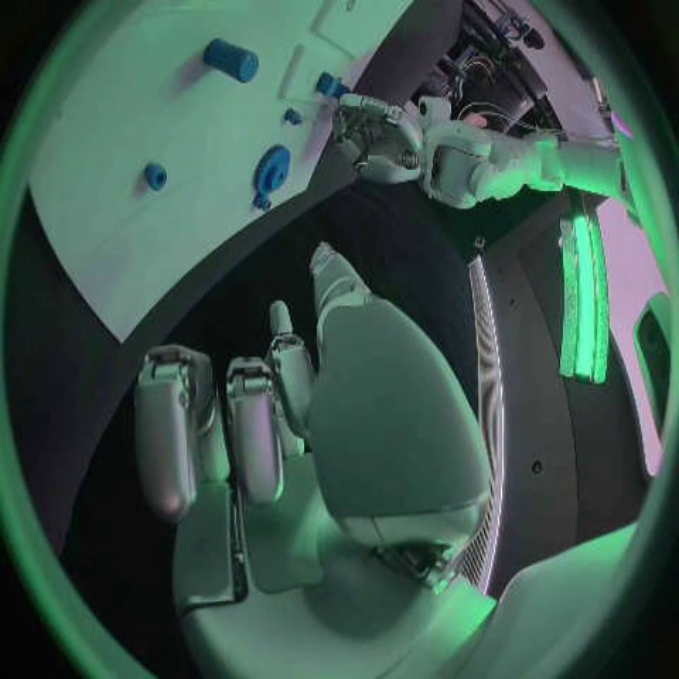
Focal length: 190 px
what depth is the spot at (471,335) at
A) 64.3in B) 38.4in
A)
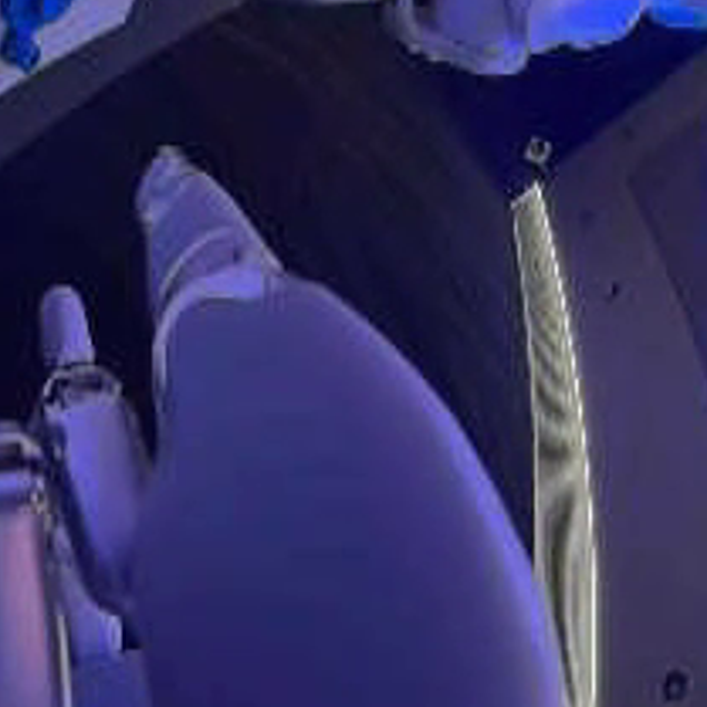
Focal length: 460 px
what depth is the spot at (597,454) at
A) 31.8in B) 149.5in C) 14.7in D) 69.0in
D)
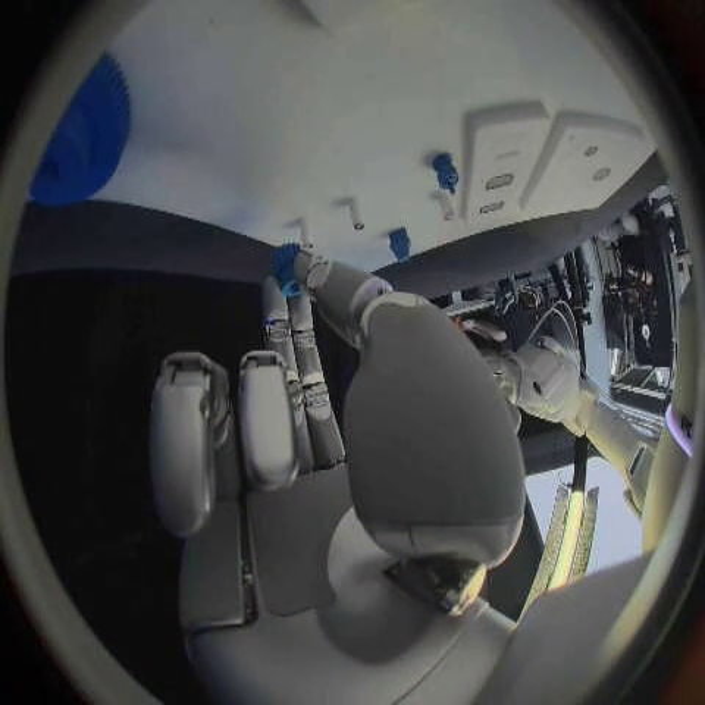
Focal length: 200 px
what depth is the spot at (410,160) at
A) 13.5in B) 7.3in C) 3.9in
C)
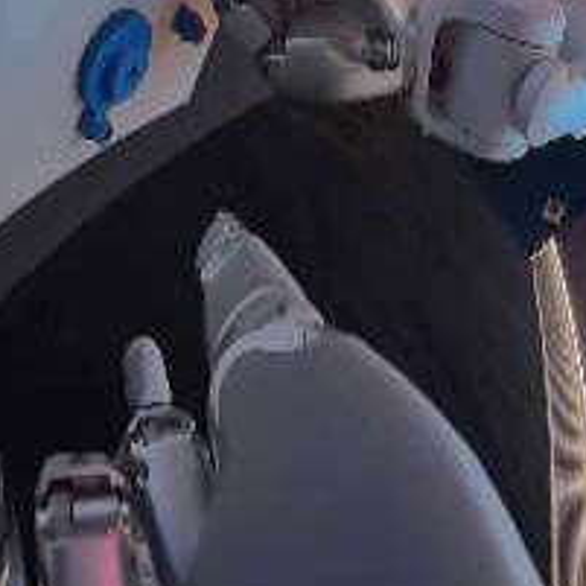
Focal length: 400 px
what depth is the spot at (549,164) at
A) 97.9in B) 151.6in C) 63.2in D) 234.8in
A)
